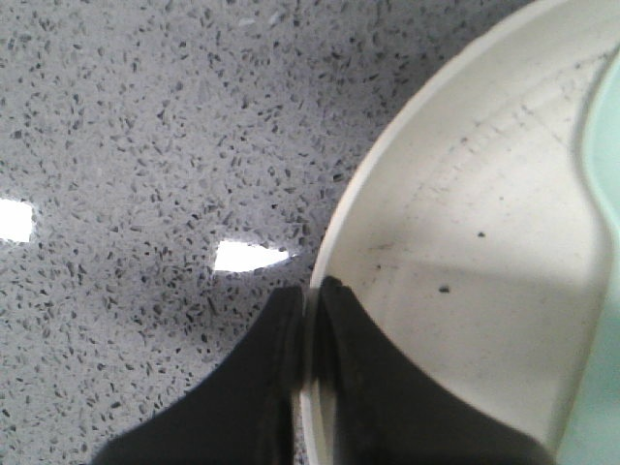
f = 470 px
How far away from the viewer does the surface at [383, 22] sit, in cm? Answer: It's 13.5 centimetres away.
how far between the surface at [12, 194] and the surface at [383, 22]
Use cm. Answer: Somewhere around 12.8 centimetres.
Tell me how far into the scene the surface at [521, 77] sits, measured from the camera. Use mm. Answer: Roughly 123 millimetres.
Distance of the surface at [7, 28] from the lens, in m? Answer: Around 0.151 metres.
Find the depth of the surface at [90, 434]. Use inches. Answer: 6.1 inches.
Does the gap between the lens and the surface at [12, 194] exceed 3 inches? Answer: Yes
